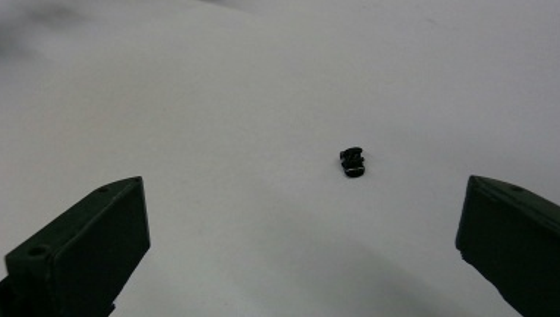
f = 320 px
The spot at (490,248) from the spot at (359,138), distance, in meters? Just the number.
0.109
Report the depth value at the spot at (62,49). In meters, please. Just the number.
0.323
Compute the depth of the spot at (359,138) in camera coordinates. In meters, please. Just the number.
0.183
the spot at (148,71) further from lens than the spot at (402,212)
yes
Estimate the distance that separates the spot at (373,97) and the spot at (402,212). In meters, please. Just the number.
0.082
Guess how far the spot at (461,314) is from the lens. In meters, please. Just the number.
0.119
